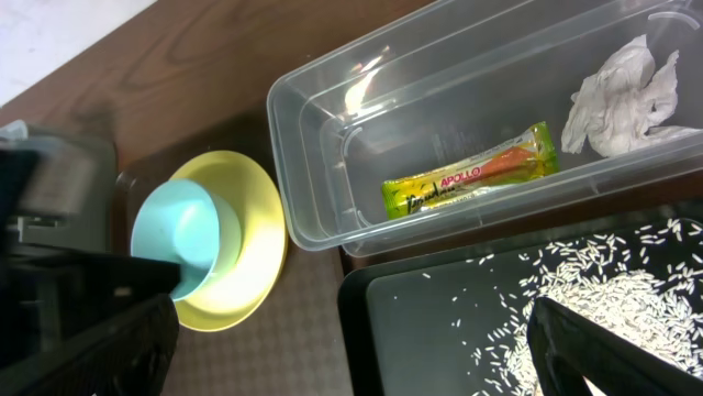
After a 6 cm push forward along its pointing axis, is the end effector still shy of the black tray seen at 411,359?
Answer:
yep
If I wanted my jaws lined up with the black tray seen at 411,359, how far would I slide sideways?
Answer:
5.1 cm to the right
From where this photo was taken, how far away is the light blue bowl seen at 187,231?
Answer:
39.1 cm
The light blue bowl seen at 187,231 is on the left or the right of the end effector?
Answer:
left
